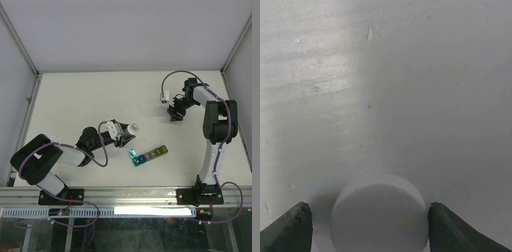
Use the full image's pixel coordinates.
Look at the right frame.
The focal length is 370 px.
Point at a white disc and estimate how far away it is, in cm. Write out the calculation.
Position in the image: (379, 228)
Endpoints: (329, 224), (428, 224)
Apparent size = 428 − 329 = 99 px
True size ≈ 3.9 cm
Distance from the camera = focal length × true size / apparent size = 370 × 3.9 / 99 = 14.6 cm
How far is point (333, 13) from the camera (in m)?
0.13
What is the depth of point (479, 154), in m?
0.15
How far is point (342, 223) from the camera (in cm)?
14.6
